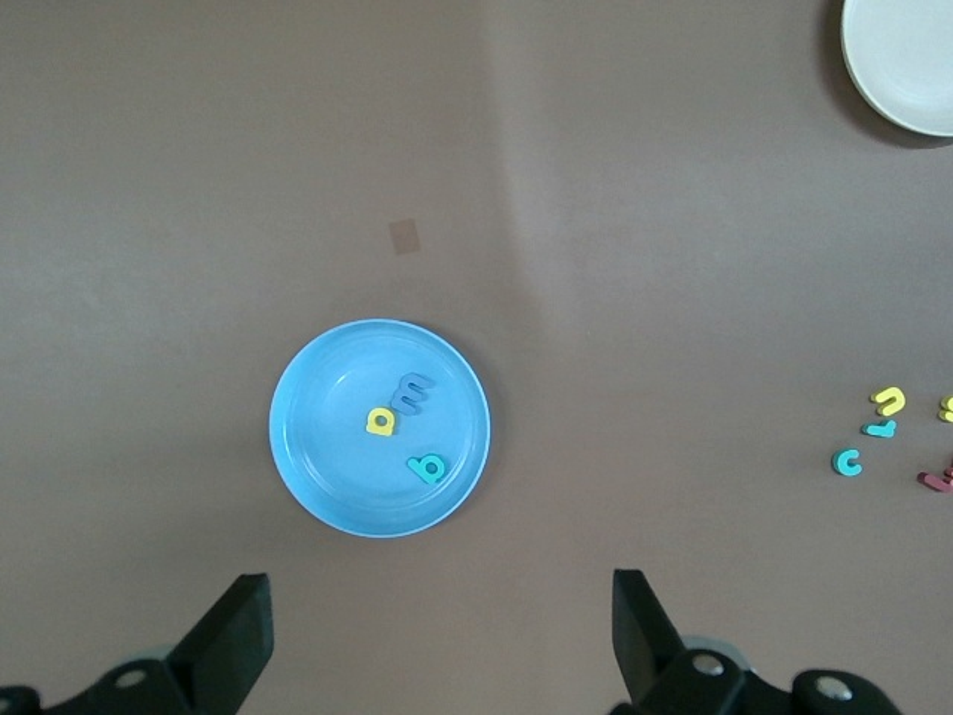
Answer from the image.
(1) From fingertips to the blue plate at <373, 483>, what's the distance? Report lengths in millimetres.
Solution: Approximately 390 mm.
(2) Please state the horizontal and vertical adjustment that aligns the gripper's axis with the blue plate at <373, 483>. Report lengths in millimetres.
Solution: Left 92 mm, down 82 mm.
